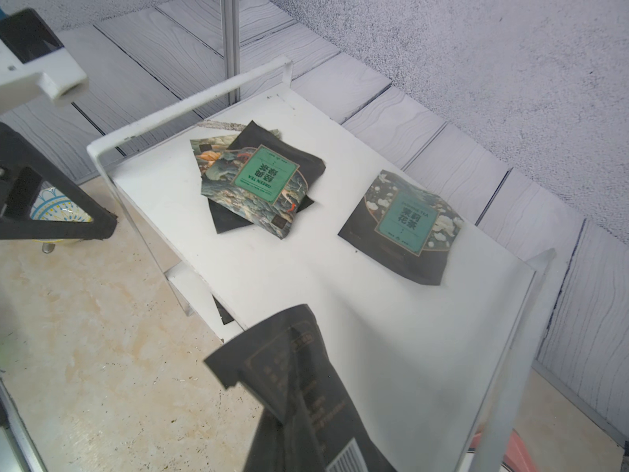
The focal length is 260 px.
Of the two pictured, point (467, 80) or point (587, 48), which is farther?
point (467, 80)

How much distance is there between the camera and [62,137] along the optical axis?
0.50 metres

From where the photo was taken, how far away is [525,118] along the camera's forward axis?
436mm

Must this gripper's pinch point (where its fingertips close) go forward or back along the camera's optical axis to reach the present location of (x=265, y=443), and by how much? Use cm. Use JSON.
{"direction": "back", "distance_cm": 2.5}

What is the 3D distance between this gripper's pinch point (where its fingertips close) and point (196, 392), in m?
0.40

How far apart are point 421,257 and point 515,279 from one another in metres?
0.08

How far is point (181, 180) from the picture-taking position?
197 millimetres

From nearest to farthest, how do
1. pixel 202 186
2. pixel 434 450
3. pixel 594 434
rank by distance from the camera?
pixel 434 450
pixel 202 186
pixel 594 434

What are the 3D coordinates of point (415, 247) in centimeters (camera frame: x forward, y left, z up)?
(21.4, -7.6, -0.9)

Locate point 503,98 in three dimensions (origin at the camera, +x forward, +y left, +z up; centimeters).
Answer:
(43.9, -27.6, 18.8)

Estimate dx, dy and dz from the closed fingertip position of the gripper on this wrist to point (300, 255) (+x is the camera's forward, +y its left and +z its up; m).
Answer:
(0.098, 0.001, 0.042)

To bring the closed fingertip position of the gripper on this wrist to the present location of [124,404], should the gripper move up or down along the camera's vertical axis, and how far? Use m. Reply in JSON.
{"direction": "down", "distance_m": 0.189}

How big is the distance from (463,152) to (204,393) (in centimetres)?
58.6

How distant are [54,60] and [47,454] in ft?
1.54

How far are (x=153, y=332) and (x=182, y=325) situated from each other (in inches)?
1.91

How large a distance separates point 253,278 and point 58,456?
44.2 cm

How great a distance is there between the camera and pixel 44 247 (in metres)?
0.45

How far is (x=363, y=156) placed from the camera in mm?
259

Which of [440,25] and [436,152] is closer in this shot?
[440,25]

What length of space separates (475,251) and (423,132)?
36.0 centimetres

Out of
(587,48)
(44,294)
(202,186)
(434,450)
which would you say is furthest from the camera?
(44,294)

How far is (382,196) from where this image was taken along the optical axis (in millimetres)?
234

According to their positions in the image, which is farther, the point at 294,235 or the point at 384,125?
the point at 384,125

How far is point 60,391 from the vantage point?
0.35m

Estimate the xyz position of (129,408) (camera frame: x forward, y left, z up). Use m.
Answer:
(0.366, 0.288, -0.250)

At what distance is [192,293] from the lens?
0.32m

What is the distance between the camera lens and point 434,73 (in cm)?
47.6
